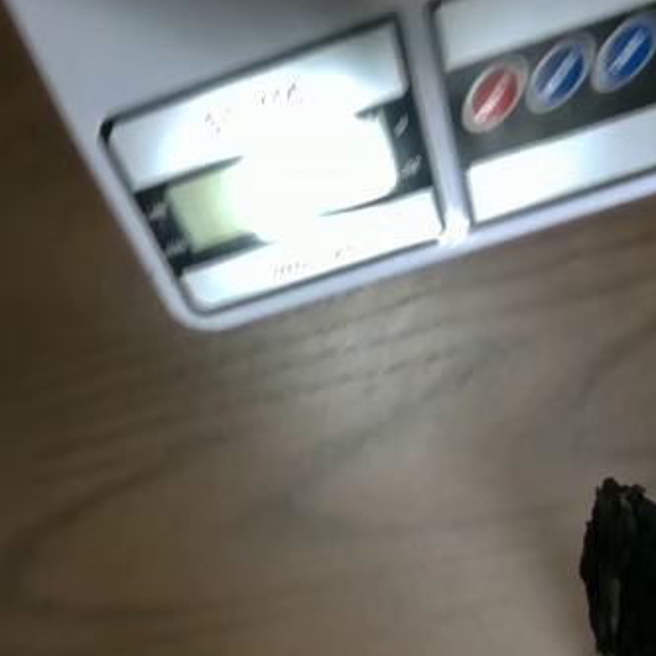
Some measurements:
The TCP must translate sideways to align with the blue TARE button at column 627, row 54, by 7.4 cm to the right.
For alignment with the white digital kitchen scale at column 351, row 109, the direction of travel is right.
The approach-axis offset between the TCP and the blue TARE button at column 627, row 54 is 7.7 cm.
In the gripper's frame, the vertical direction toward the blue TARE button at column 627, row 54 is up.
